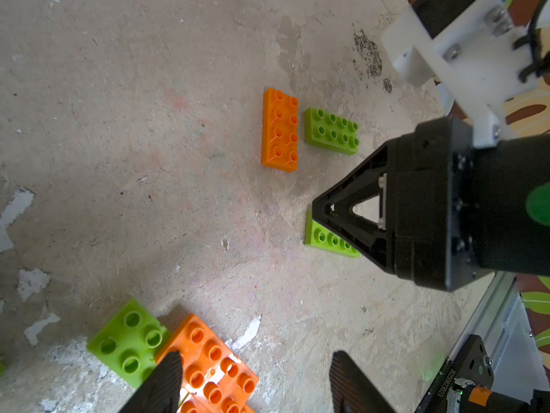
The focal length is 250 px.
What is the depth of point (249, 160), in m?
0.211
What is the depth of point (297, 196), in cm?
23.3
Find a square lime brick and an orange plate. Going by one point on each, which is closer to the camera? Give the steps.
Square lime brick: pixel (132, 336), depth ≈ 14.5 cm
Orange plate: pixel (278, 104), depth ≈ 22.2 cm
Depths: 14.5 < 22.2
Closer: square lime brick
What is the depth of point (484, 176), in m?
0.108
